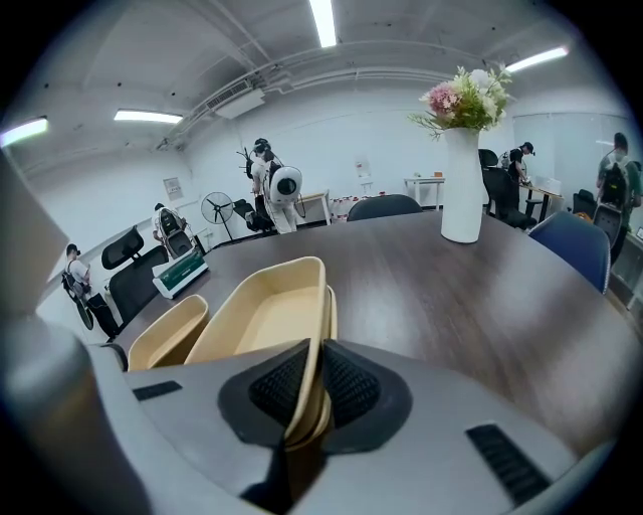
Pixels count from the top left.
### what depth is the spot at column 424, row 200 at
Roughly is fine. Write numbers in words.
Two hundred sixty-nine centimetres

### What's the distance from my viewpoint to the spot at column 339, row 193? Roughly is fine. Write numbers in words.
Two hundred eighty-four centimetres

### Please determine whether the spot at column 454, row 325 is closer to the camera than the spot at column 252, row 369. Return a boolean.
False

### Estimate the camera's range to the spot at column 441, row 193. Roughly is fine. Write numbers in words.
Two hundred forty-seven centimetres

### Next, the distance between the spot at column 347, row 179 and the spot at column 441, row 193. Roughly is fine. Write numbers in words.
Two hundred centimetres

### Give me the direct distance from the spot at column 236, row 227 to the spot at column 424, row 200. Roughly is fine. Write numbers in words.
Four hundred thirty-seven centimetres

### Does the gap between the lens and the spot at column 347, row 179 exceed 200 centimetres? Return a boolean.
True

